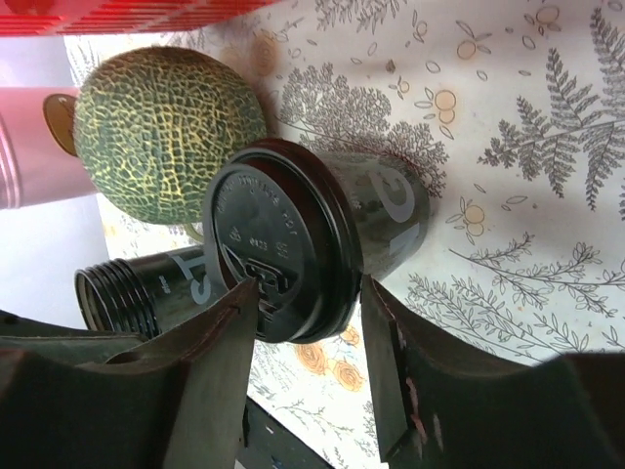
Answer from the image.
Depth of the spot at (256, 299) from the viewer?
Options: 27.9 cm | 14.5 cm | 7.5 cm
14.5 cm
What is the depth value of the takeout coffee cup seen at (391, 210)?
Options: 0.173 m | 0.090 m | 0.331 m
0.173 m
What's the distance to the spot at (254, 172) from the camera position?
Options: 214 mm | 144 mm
144 mm
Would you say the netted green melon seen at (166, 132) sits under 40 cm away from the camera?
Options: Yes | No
Yes
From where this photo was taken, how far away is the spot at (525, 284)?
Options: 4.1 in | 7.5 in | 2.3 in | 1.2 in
7.5 in
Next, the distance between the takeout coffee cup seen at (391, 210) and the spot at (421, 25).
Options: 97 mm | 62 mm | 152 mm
97 mm
